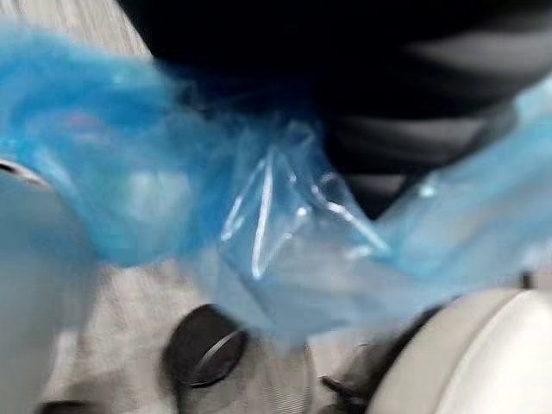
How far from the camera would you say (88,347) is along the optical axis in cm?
45.3

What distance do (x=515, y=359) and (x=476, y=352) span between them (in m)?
0.071

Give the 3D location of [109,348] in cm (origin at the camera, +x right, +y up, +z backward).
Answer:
(-31.5, -24.2, -46.9)

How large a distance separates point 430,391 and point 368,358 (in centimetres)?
27.5

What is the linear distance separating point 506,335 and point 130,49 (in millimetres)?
1030

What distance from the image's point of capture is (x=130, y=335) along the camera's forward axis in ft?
1.600

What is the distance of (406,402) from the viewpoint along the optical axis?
0.567 m

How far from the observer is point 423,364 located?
2.018 feet

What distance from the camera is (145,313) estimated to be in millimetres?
504

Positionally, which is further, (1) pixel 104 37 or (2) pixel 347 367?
(2) pixel 347 367

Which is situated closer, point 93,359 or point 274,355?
point 93,359

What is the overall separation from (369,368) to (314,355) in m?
0.232

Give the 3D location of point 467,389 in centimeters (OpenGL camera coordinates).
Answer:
(36.8, -34.8, -51.4)

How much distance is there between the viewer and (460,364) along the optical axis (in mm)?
564

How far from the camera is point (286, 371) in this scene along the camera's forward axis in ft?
2.165

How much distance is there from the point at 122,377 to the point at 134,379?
0.066 ft

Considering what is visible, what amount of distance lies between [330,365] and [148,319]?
508 mm

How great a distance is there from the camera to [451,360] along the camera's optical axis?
1.920 feet

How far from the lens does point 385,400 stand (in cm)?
60.6

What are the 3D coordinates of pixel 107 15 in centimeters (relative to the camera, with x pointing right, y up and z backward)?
(-35.2, 39.8, -51.4)
